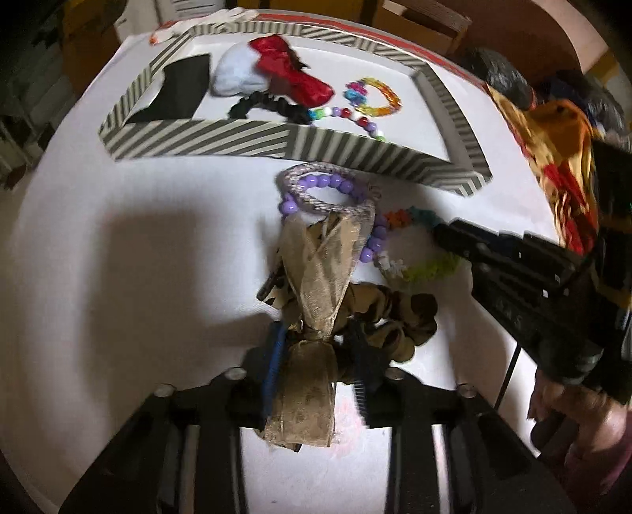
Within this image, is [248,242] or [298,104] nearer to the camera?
[248,242]

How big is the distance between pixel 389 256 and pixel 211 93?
0.700 feet

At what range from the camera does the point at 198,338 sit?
0.393ft

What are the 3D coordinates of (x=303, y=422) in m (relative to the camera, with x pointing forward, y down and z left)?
(0.089, 0.067, 0.006)

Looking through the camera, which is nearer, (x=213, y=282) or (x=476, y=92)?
(x=213, y=282)

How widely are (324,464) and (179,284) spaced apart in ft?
0.464

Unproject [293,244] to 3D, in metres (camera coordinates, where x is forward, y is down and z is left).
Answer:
(0.109, -0.010, 0.010)

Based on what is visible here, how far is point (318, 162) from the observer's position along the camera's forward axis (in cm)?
16.2

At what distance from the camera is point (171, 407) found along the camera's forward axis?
0.194 ft

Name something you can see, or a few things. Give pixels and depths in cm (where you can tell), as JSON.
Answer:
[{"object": "white tablecloth", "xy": [118, 245], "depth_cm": 12.0}, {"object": "leopard-print scrunchie", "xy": [399, 316], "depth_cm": 12.5}, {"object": "tan ribbon hair tie", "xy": [316, 316]}]

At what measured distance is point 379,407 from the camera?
0.218 ft

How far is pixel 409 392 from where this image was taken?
0.220ft

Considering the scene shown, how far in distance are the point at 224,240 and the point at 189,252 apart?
23 millimetres

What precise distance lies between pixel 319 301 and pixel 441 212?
0.484 ft

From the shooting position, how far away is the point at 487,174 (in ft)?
0.564

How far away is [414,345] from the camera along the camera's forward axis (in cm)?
13.0

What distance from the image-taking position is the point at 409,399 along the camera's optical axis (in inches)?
2.50

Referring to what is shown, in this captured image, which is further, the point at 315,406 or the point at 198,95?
the point at 198,95
